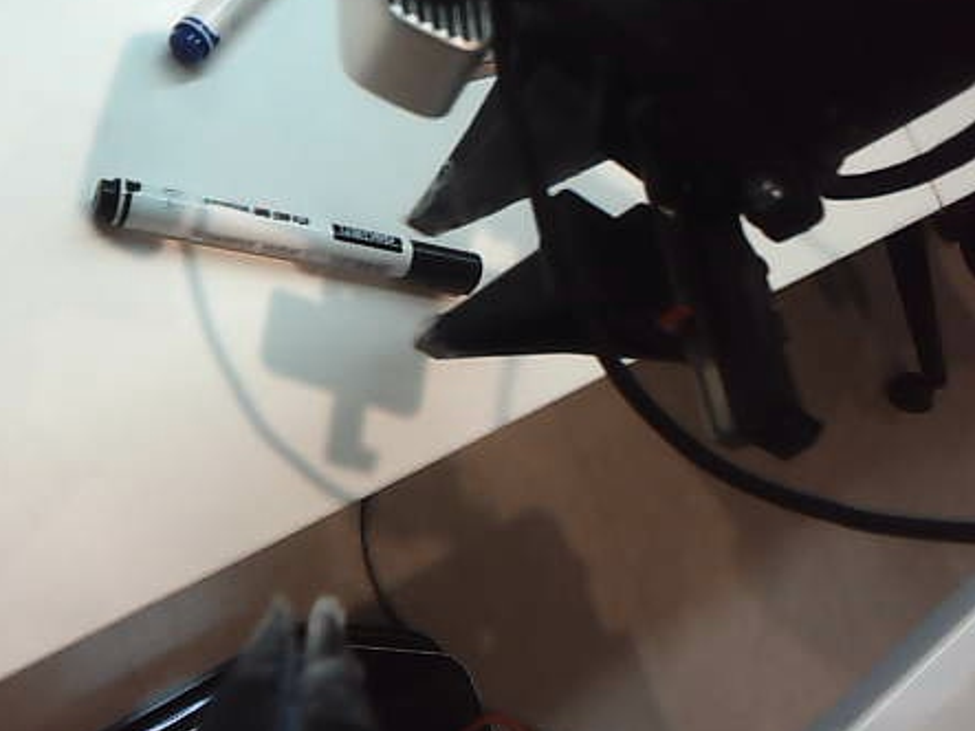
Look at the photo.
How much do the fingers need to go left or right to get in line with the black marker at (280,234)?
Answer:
3.4 centimetres left
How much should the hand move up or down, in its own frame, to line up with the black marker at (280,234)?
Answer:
8.4 centimetres down
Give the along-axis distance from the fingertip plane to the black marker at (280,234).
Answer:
Around 24.2 centimetres
